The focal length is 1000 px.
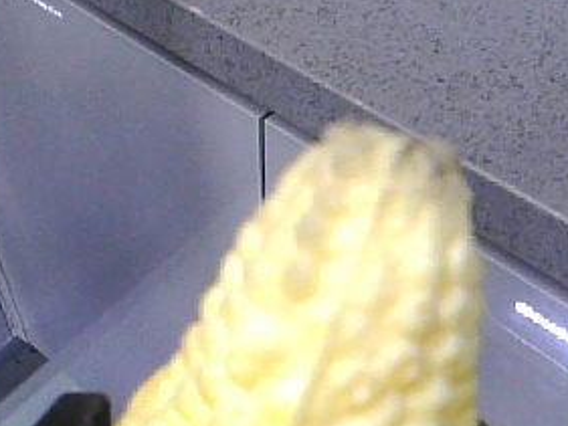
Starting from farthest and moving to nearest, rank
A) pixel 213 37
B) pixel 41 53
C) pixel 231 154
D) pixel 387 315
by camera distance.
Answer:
pixel 41 53
pixel 231 154
pixel 213 37
pixel 387 315

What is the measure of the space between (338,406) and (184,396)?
1.4 centimetres

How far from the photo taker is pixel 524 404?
557 mm

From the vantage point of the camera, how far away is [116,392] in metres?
1.125

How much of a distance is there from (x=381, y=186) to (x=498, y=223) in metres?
0.398

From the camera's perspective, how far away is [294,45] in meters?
0.517

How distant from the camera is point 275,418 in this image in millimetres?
81

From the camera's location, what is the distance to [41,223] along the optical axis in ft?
3.110

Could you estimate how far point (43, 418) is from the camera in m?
0.107

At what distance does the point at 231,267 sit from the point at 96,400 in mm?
29

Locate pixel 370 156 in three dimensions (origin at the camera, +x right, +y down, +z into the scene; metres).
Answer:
(0.008, -0.005, 0.088)

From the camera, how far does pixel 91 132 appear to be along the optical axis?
2.475ft

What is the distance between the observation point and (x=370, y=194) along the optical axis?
0.280ft

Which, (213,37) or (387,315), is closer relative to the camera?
(387,315)

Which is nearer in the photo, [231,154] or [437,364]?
[437,364]

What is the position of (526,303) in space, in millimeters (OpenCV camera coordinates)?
(121, 45, 501)

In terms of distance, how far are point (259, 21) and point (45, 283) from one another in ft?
1.961

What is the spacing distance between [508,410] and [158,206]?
12.29 inches

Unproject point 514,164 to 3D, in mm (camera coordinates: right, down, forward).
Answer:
(106, -22, 463)

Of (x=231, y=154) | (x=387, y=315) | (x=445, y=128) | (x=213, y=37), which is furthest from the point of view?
(x=231, y=154)

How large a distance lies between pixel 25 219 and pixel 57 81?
10.57 inches

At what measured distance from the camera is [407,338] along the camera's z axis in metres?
0.083

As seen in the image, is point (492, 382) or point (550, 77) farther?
point (492, 382)
